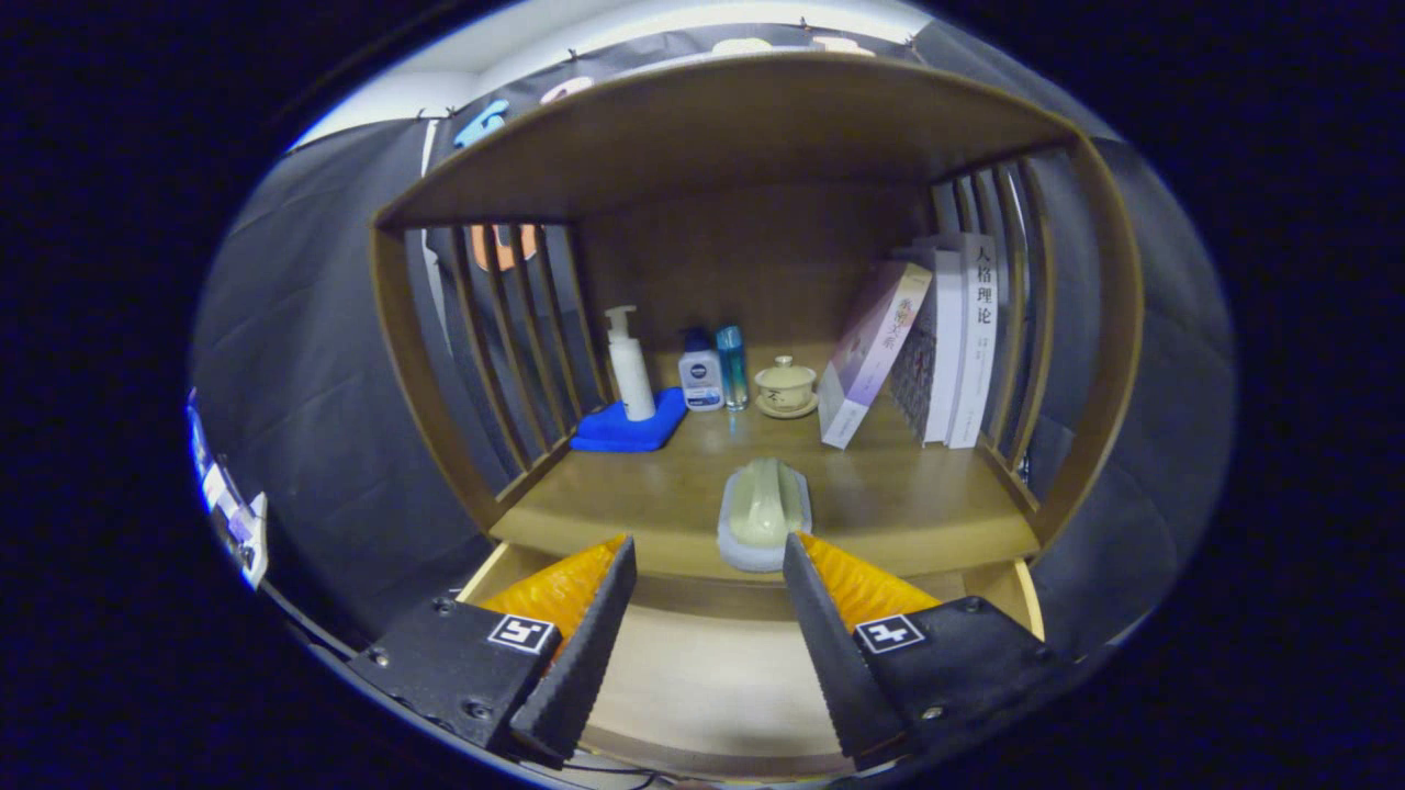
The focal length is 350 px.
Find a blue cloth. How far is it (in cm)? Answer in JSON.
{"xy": [607, 435], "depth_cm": 45.7}
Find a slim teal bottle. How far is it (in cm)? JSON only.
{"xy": [729, 336], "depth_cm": 47.1}
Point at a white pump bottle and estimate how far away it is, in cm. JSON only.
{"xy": [627, 358], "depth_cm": 47.5}
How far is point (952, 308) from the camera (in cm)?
28.0
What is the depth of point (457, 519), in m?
0.882
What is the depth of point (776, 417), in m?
0.484
